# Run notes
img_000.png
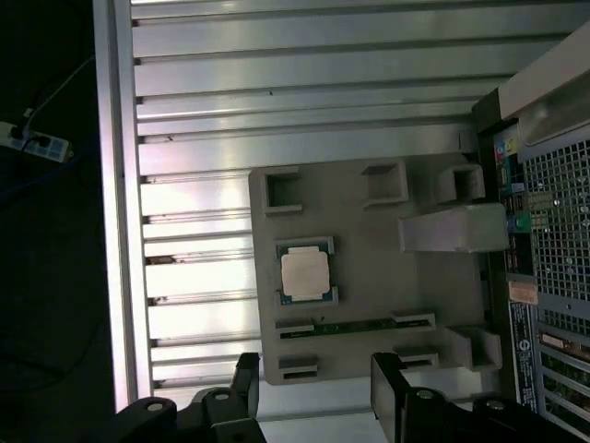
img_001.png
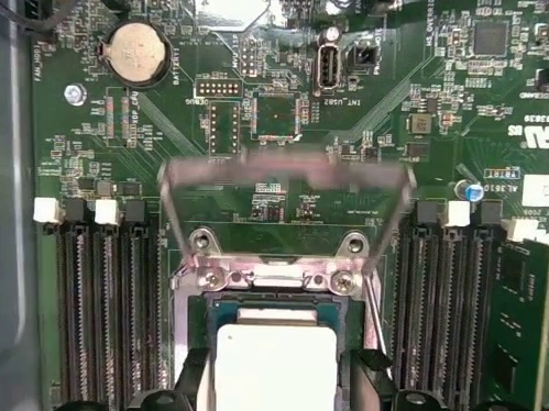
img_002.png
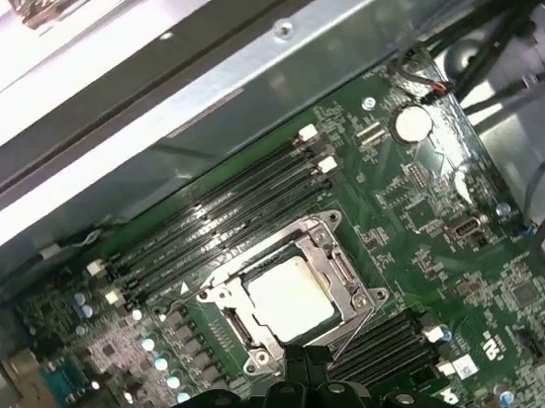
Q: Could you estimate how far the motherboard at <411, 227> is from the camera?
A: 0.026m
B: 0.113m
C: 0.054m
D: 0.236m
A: D
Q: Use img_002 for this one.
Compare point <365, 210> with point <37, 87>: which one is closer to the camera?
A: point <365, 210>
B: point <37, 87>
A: A
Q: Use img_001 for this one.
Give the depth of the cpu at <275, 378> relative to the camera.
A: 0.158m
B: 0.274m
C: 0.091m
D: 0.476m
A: A
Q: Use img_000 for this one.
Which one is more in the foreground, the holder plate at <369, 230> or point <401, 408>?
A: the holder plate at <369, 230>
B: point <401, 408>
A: B
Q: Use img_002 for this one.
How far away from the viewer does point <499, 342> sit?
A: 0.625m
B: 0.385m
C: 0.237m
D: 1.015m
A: C
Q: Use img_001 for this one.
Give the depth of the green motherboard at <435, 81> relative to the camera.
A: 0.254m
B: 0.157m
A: B
